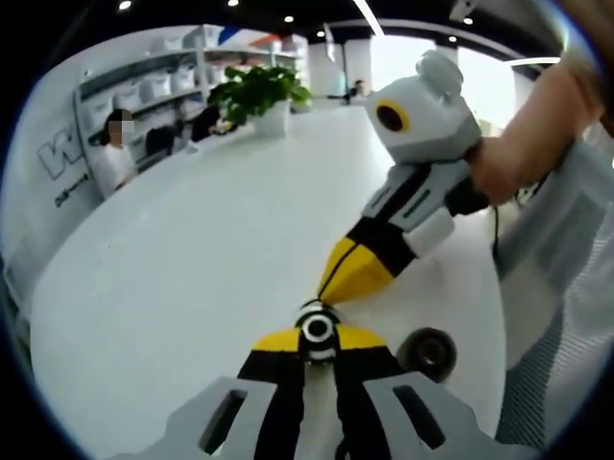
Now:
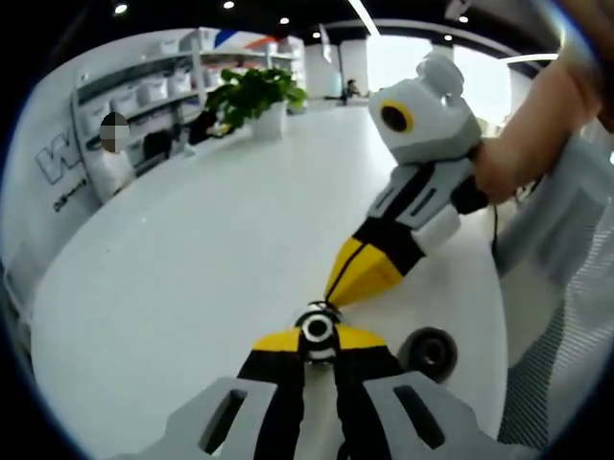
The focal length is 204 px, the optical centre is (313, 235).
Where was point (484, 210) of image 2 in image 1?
[485, 210]
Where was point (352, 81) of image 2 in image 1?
[360, 82]
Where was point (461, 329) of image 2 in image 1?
[460, 330]
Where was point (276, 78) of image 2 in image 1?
[280, 76]
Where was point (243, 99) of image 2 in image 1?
[246, 96]
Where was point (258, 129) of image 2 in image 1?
[261, 127]
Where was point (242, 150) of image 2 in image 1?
[244, 148]
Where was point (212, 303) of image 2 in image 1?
[213, 300]
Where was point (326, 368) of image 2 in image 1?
[326, 368]
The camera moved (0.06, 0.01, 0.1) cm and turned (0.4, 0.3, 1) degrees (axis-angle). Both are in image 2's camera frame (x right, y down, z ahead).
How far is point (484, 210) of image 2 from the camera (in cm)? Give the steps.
Same point in image 1: (485, 210)
Lens distortion: too large to triangulate
Depth ≈ 23.1 cm
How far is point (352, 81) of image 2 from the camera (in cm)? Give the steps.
Same point in image 1: (360, 82)
Lens distortion: too large to triangulate
Depth ≈ 377.3 cm
